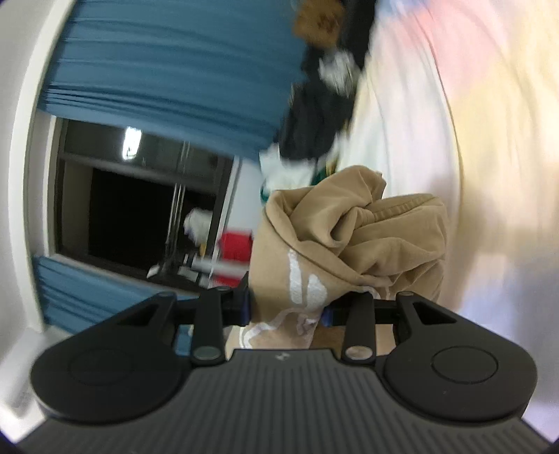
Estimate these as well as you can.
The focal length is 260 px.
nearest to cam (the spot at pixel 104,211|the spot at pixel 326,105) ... spot at pixel 326,105
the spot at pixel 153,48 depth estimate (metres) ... 1.2
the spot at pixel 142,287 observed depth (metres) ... 1.8
